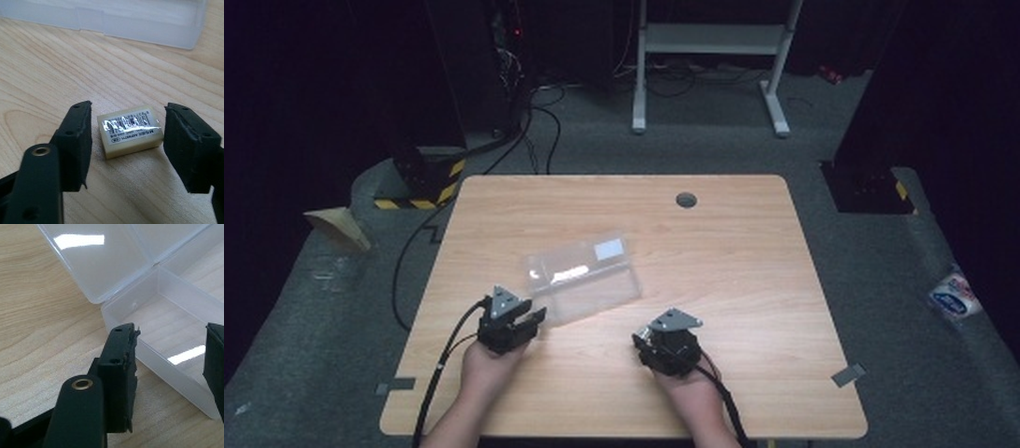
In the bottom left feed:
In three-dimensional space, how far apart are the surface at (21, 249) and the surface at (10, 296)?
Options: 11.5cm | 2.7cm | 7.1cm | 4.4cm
4.4cm
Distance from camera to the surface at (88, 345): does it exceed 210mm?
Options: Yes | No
No
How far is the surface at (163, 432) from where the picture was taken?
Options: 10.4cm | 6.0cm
10.4cm
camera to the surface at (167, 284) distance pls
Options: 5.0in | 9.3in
5.0in
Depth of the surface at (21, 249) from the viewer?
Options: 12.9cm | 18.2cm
18.2cm
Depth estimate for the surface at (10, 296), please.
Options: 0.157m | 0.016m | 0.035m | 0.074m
0.157m
